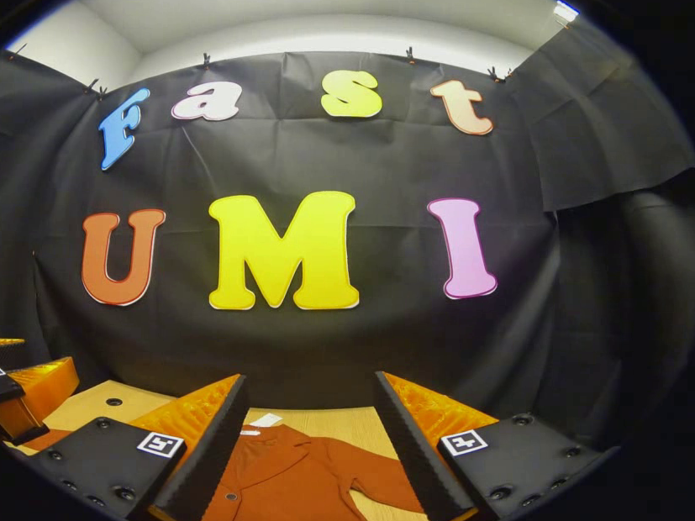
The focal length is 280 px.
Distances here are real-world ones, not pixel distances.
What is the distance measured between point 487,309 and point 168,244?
0.88m

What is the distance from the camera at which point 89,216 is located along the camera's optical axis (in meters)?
0.49

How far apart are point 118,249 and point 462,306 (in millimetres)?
950

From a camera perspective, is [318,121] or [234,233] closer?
[234,233]

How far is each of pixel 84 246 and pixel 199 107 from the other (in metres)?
0.59

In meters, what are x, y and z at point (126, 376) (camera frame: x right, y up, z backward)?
(-0.672, -0.425, -0.552)

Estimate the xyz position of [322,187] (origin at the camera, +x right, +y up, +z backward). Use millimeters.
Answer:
(-60, 206, -649)

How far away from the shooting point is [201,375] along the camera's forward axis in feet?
1.90

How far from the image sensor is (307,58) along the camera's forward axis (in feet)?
2.24

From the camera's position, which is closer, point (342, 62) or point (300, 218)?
point (300, 218)

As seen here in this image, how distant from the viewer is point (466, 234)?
0.69 meters

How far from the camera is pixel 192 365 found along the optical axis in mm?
572

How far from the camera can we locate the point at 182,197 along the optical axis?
0.58 metres

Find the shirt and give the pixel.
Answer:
[278, 490]

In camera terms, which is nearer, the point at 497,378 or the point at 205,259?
the point at 205,259

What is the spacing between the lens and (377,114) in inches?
27.95

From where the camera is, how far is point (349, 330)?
0.62 meters

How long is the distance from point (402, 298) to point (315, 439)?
438 millimetres
